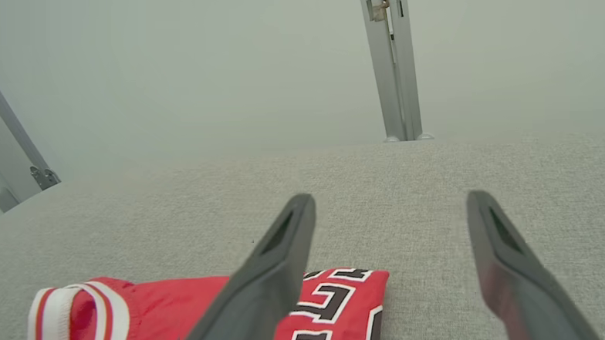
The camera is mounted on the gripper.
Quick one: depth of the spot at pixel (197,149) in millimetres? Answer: about 966 millimetres
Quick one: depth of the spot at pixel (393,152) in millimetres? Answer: about 418 millimetres
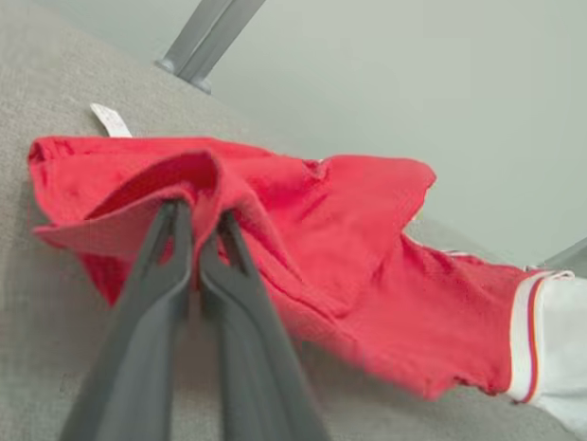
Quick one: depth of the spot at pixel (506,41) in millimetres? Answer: about 780 millimetres
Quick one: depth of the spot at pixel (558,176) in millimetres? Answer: about 1034 millimetres
